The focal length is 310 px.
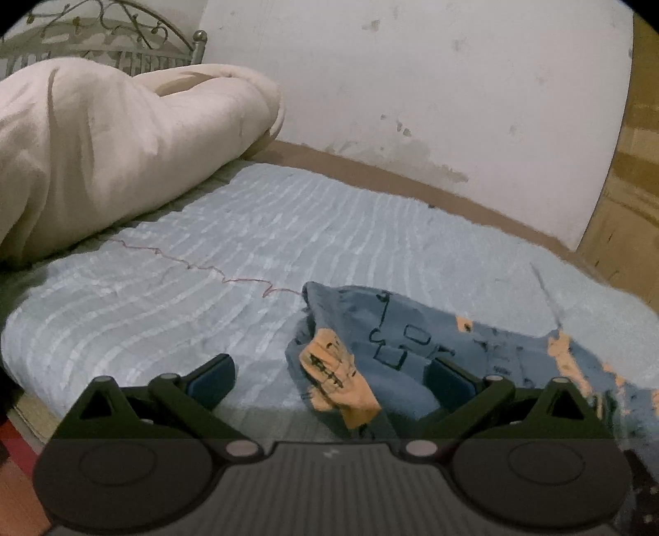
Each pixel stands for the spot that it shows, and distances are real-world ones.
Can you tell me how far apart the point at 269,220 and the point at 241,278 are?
5.41 inches

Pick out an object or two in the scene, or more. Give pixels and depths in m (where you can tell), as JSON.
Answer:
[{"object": "pale blue ribbed bedspread", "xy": [231, 255], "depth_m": 0.275}, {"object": "thin red thread", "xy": [190, 266]}, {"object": "pants", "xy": [396, 351], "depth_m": 0.161}, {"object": "cream duvet", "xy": [102, 144], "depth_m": 0.200}]

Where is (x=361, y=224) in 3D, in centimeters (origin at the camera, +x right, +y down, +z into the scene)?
(4.0, -8.7, 42.5)

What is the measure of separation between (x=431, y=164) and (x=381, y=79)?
1.550 feet

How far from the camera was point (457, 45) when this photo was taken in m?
0.99

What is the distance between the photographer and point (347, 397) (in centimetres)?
11.5

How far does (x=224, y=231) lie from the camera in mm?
314

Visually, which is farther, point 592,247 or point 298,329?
point 592,247

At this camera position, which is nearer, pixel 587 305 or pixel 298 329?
pixel 298 329

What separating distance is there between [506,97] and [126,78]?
147.7cm

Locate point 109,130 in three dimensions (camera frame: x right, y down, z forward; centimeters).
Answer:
(-21.3, -14.8, 20.4)

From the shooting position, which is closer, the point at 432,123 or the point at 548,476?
the point at 548,476

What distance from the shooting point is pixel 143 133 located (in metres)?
0.24

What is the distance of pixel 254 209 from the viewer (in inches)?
15.23

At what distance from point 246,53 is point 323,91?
0.49 meters

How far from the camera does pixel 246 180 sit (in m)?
0.49

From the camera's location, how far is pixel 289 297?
24.0 centimetres

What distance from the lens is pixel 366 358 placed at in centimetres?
15.5
